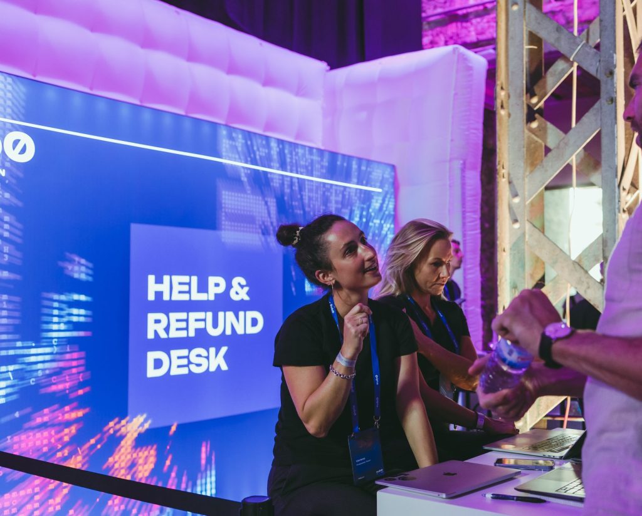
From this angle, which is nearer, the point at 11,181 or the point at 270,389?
the point at 11,181

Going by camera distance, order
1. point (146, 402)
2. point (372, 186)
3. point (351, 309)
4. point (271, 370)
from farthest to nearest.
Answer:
point (372, 186) → point (271, 370) → point (146, 402) → point (351, 309)

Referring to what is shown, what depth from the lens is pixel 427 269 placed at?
9.03 ft

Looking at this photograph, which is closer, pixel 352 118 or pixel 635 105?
pixel 635 105

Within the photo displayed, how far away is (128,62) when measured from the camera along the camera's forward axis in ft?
13.9

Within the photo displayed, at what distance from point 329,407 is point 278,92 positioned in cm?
377

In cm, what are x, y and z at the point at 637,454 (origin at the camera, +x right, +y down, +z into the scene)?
(41, 25, 90)

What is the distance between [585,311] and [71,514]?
3597 mm

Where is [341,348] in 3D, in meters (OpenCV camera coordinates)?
(0.06, 0.26, 2.02)

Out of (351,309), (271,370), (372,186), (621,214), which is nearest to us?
(351,309)

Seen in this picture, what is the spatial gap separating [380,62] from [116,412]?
349 centimetres

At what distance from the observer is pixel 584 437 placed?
5.77ft

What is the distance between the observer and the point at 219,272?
144 inches

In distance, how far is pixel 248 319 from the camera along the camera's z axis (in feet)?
12.5

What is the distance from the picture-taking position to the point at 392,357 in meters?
2.19

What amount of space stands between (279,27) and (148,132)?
282 cm

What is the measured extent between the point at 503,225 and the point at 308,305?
3.45ft

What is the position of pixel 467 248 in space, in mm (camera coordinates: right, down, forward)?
(1117, -74, 5297)

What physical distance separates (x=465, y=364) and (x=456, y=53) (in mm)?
3173

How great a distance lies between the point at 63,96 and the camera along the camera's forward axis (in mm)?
3076

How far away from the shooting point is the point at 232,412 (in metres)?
3.71

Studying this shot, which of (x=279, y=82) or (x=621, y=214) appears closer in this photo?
(x=621, y=214)

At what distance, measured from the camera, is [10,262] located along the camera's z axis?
2.82m
